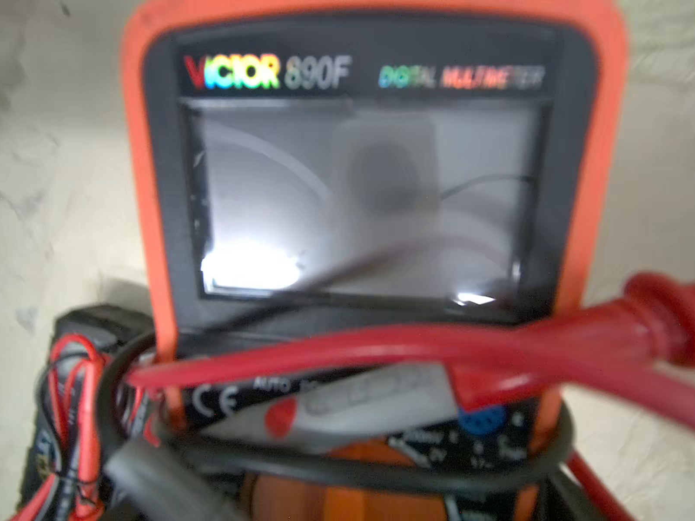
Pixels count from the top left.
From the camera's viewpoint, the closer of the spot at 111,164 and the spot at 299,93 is the spot at 299,93.
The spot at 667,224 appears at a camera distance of 5.8 inches.
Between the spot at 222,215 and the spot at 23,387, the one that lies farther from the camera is the spot at 23,387.
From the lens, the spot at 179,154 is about 2.5 inches away.
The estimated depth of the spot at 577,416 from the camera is 6.0 inches.
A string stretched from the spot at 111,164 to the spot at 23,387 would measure 6.1 inches.
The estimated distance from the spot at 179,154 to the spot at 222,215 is 0.6 inches.
